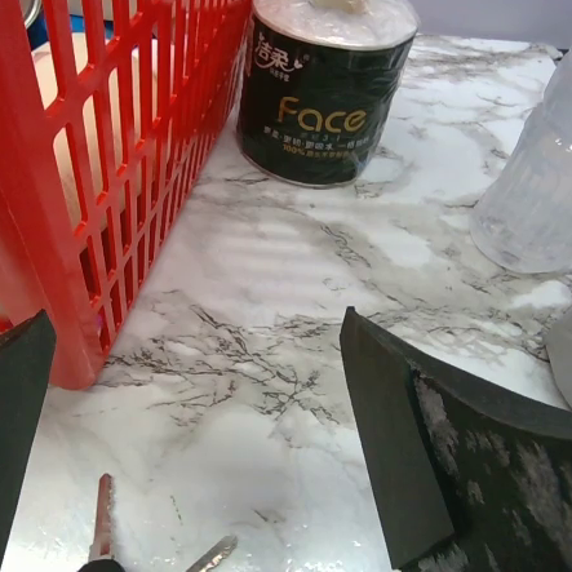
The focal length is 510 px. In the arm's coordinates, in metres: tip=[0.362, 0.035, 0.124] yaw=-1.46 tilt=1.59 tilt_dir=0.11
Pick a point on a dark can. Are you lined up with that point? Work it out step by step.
Dark can: at (322, 81)
Going straight down, the gripper lands at: (195, 465)
Error right in the picture ≈ 0.068 m
Error up in the picture ≈ 0.181 m
Picture right, in the arm's axes = (cos(yaw), sin(yaw)) = (cos(-1.46), sin(-1.46)) = (0.111, -0.994)
Picture up, in the arm's axes = (-sin(yaw), cos(yaw)) = (0.994, 0.111)
Move = error right × picture right + error up × picture up = 0.068 × (0.111, -0.994) + 0.181 × (0.994, 0.111) = (0.187, -0.048) m
New position = tip + move = (0.362, 0.035) + (0.187, -0.048) = (0.549, -0.013) m
Distance to move = √(0.187² + (-0.048)²) = 0.193 m
Lined up (within 0.02 m)? 0.193 ≥ 0.02, so no
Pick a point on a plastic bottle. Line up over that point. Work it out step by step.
Plastic bottle: at (561, 172)
Going straight down, the gripper lands at: (195, 465)
Error right in the picture ≈ 0.187 m
Error up in the picture ≈ 0.121 m
Picture right, in the arm's axes = (cos(yaw), sin(yaw)) = (cos(-1.46), sin(-1.46)) = (0.111, -0.994)
Picture up, in the arm's axes = (-sin(yaw), cos(yaw)) = (0.994, 0.111)
Move = error right × picture right + error up × picture up = 0.187 × (0.111, -0.994) + 0.121 × (0.994, 0.111) = (0.141, -0.172) m
New position = tip + move = (0.362, 0.035) + (0.141, -0.172) = (0.503, -0.137) m
Distance to move = √(0.141² + (-0.172)²) = 0.222 m
Lined up to begin with (within 0.02 m)? 0.222 ≥ 0.02, so no
